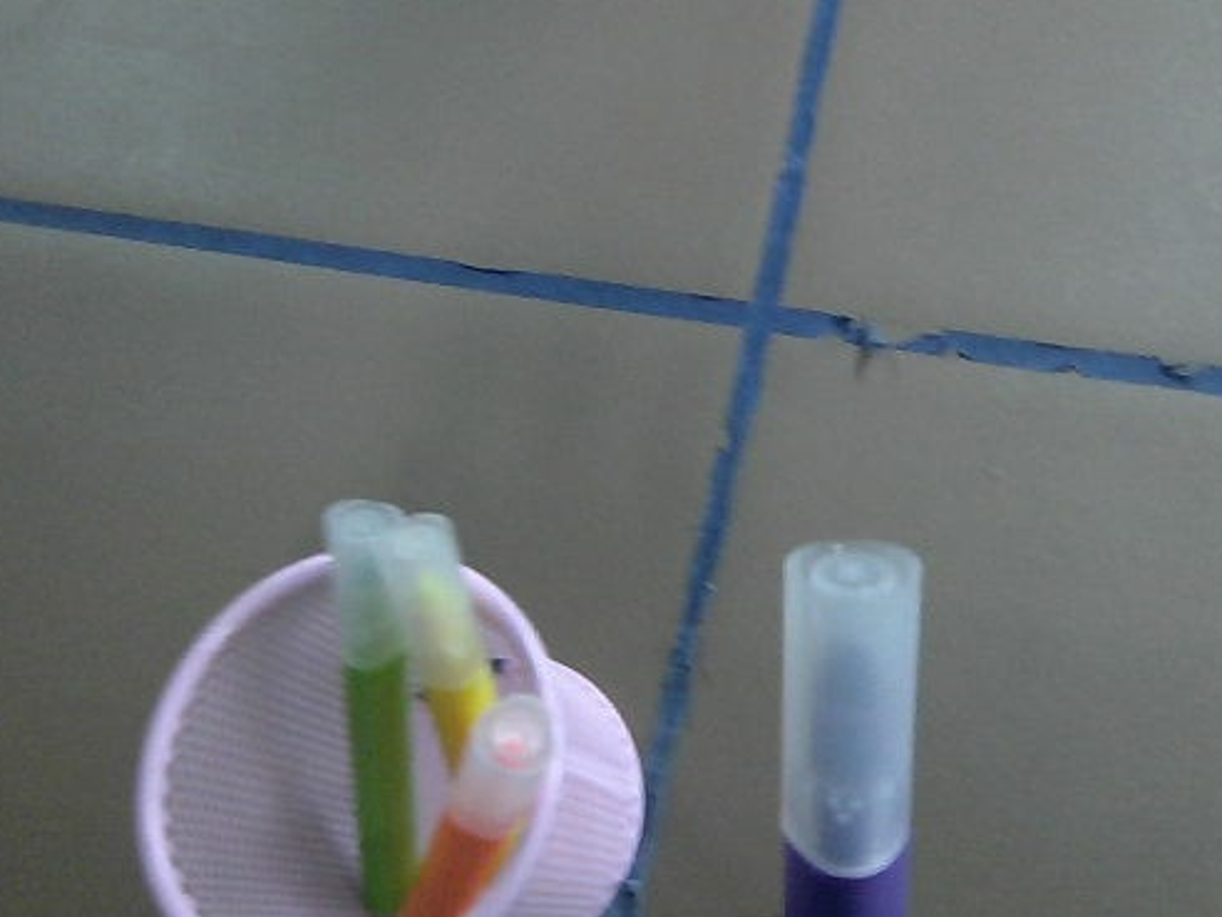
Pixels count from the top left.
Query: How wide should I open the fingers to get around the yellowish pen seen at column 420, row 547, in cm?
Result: 1.4 cm
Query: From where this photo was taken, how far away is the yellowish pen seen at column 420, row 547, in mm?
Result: 236 mm
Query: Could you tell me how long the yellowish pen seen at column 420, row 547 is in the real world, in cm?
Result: 4.7 cm
